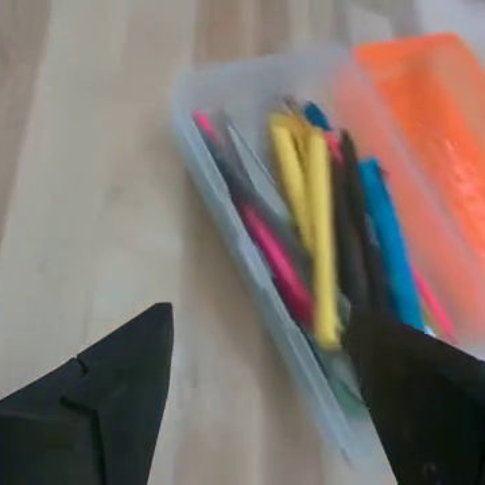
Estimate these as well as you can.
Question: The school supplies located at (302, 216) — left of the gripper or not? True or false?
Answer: false

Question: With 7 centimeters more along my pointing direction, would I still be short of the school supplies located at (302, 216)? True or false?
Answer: true

